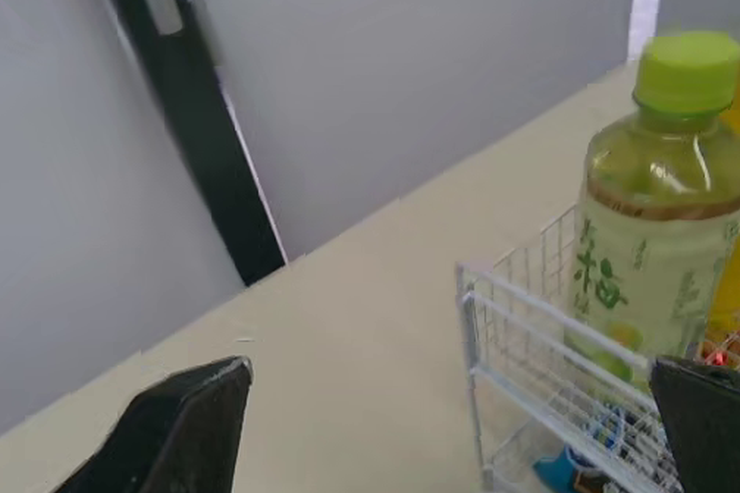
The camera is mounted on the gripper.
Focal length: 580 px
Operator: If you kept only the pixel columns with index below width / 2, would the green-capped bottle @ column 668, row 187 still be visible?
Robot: no
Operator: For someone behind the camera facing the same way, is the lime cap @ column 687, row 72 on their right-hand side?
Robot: yes
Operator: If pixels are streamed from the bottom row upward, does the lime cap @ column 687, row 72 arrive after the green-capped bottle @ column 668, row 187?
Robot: yes
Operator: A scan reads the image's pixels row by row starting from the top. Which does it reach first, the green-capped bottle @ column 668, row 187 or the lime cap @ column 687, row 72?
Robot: the lime cap
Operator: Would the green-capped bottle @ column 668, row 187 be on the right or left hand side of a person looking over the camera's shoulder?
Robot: right
